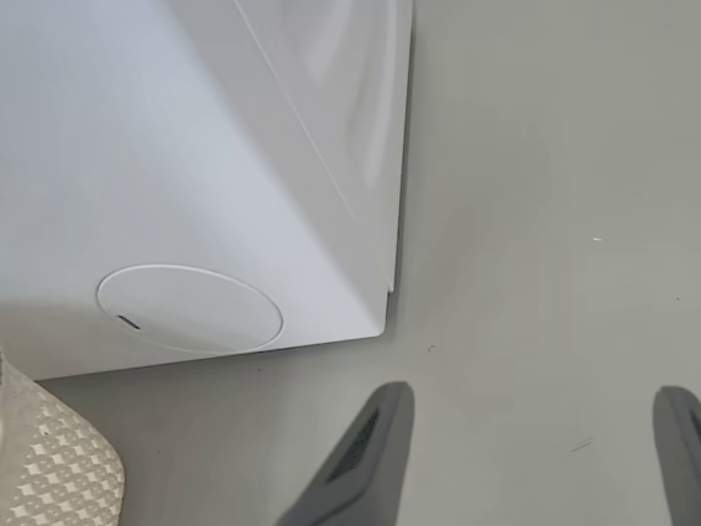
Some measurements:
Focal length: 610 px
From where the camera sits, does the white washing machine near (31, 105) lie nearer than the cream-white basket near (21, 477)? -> Yes.
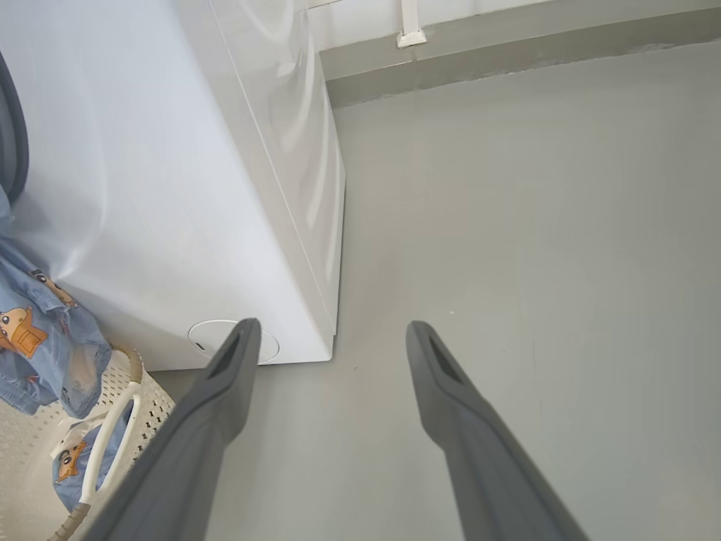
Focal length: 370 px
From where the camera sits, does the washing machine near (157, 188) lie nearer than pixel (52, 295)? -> Yes.
